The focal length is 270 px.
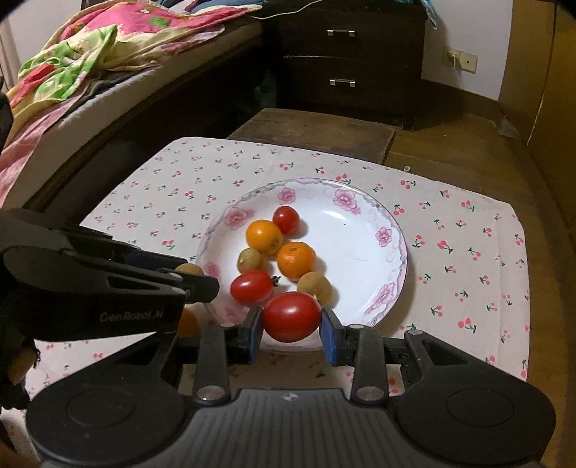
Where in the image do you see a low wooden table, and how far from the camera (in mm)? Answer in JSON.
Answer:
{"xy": [317, 130], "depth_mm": 452}

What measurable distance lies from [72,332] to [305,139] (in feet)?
1.400

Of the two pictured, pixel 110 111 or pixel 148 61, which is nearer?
pixel 110 111

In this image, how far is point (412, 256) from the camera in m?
0.249

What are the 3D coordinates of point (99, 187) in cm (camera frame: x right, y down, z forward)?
(-34.5, -9.1, 40.5)

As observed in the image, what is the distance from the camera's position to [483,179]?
725 mm

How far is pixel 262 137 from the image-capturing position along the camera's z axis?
45.4 cm

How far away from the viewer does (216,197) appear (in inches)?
13.54

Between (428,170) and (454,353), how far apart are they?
0.845 m

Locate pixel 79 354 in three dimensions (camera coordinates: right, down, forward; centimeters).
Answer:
(-22.9, 12.6, 20.8)

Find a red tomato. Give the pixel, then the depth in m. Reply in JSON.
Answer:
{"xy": [291, 316], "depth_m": 0.130}

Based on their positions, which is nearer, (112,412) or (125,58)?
(112,412)

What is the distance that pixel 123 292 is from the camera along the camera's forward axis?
0.087 meters

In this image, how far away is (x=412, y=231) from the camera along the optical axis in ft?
0.881

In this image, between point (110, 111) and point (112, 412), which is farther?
point (110, 111)

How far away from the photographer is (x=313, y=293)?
0.679ft

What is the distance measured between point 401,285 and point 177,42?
0.678m

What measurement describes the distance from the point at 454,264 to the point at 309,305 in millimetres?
186

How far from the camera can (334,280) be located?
0.236 meters

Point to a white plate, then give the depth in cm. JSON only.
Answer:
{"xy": [364, 230], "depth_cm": 26.0}
